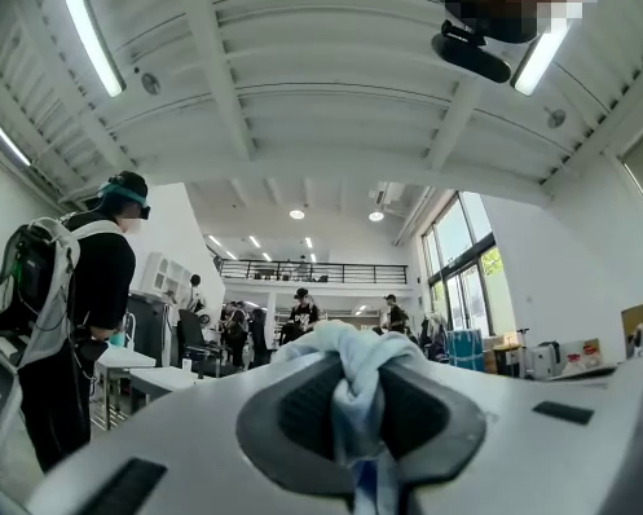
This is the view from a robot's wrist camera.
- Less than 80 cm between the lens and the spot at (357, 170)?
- no
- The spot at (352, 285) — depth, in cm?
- about 701.7 cm
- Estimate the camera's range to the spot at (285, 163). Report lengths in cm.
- about 189.1 cm
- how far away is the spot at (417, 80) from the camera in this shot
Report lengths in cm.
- about 111.1 cm
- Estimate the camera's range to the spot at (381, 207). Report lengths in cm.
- about 680.0 cm
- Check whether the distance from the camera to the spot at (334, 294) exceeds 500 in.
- no
